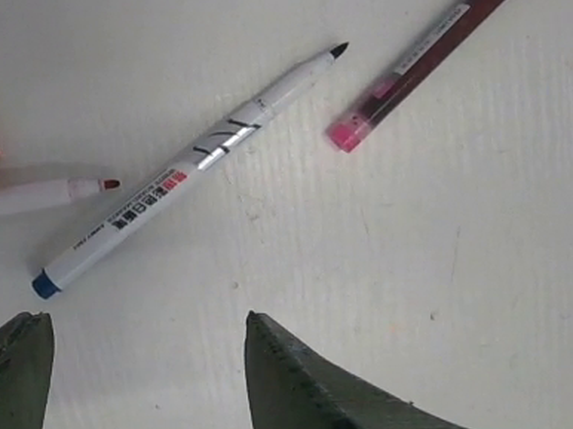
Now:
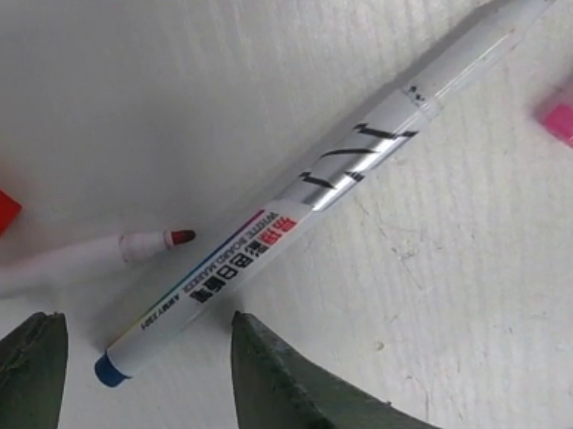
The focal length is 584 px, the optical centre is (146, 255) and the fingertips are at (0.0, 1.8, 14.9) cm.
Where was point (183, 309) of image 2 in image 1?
[105, 235]
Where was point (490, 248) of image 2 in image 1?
[304, 217]
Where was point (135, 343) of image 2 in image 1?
[68, 263]
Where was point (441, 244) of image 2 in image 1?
[275, 211]
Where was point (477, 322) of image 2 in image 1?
[297, 271]
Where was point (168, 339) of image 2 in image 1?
[92, 261]
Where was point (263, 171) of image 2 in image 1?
[167, 141]
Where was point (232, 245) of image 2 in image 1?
[144, 189]
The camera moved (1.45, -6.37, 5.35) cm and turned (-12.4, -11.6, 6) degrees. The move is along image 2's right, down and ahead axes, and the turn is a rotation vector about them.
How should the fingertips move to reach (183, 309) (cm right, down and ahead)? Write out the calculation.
Match in image 1: (105, 235)
Lens distortion: small
Without the rotation = (105, 235) rotated by (12.4, 11.6, -6) degrees = (216, 103)
Shift in y = 103 - 309 = -206 px
Pixels from centre = 103 - 255 = -152 px
Depth = (focal length * move down - pixels from centre * move ahead) / shift = (584 * (-6.37) - (-152) * 5.35) / (-206) = (-3720.08 - (-813.2)) / (-206) = -2906.88 / (-206) = 14.1 cm
Right of the camera = (x - centre x) * depth / focal length = (183 - 146) * 14.1 / 584 = 0.9 cm
Down from the camera = (y - centre y) * depth / focal length = (309 - 255) * 14.1 / 584 = 1.3 cm
From the fingertips = (right, down, depth) - fingertips = (0.9, 1.3, 14.1) - (0.0, 1.8, 14.9) = (0.9, -0.5, -0.8) cm
Between the fingers? yes
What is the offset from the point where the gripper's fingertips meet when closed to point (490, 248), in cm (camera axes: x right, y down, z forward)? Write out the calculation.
Match in image 1: (304, 217)
Lens distortion: small
Without the rotation = (304, 217) rotated by (12.4, 11.6, -6) degrees = (438, 52)
Shift in y = 52 - 248 = -196 px
Pixels from centre = 52 - 255 = -203 px
Depth = (focal length * move down - pixels from centre * move ahead) / shift = (584 * (-6.37) - (-203) * 5.35) / (-196) = (-3720.08 - (-1086.05)) / (-196) = -2634.03 / (-196) = 13.4 cm
Right of the camera = (x - centre x) * depth / focal length = (490 - 146) * 13.4 / 584 = 7.9 cm
Down from the camera = (y - centre y) * depth / focal length = (248 - 255) * 13.4 / 584 = -0.2 cm
From the fingertips = (right, down, depth) - fingertips = (7.9, -0.2, 13.4) - (0.0, 1.8, 14.9) = (7.9, -2.0, -1.5) cm
Between the fingers? no
